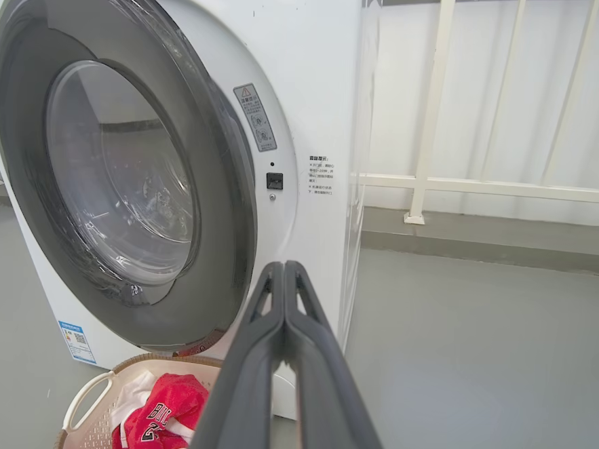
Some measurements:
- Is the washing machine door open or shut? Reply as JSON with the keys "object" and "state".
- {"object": "washing machine door", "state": "open"}
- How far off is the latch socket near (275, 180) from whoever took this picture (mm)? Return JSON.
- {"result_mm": 446}
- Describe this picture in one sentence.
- A gripper points toward a white front-loading washing machine with its round door open, beside a laundry basket holding red and white fabric on a grey floor, with a white railing in the background.
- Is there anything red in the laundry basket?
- Yes, there is red fabric in the basket.
